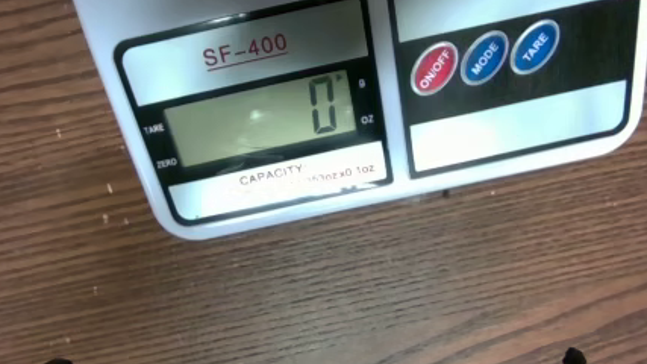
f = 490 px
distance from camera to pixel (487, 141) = 0.150 metres
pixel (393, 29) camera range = 0.136 metres
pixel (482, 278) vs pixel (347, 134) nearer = pixel (347, 134)
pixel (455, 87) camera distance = 0.143 metres
